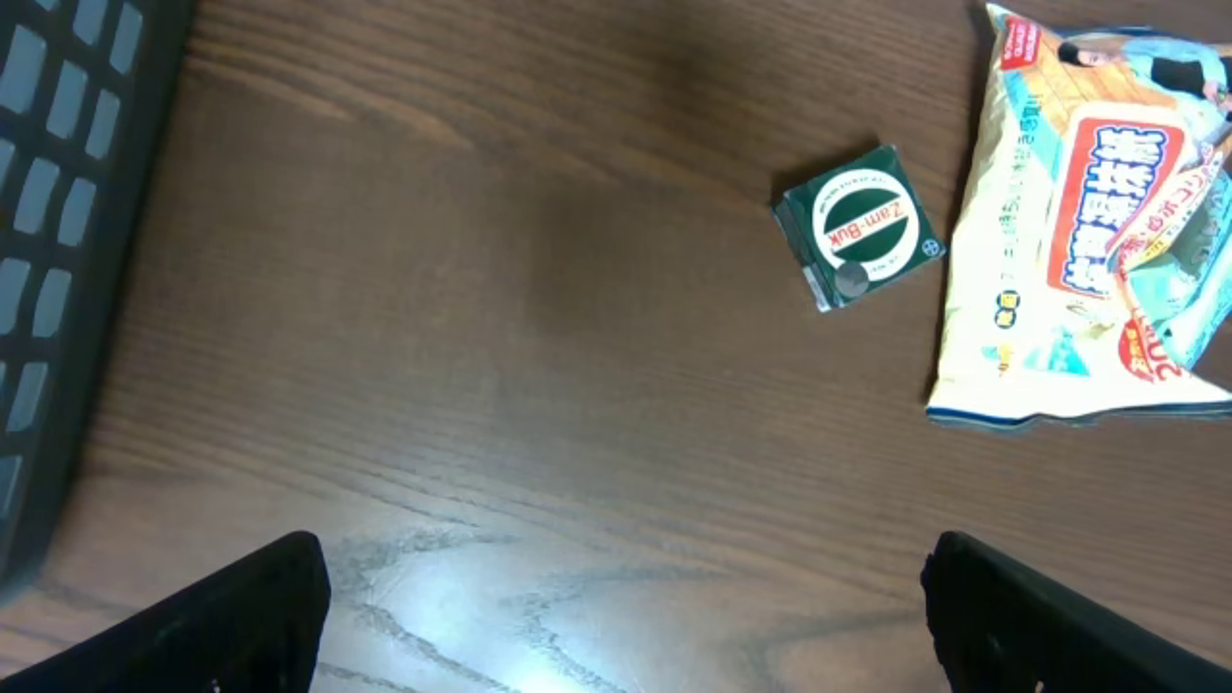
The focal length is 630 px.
**Question:** width of the teal packet at column 853, row 220? Answer in a sentence.
**Answer:** Width-wise, the teal packet at column 853, row 220 comes in at 0.065 metres.

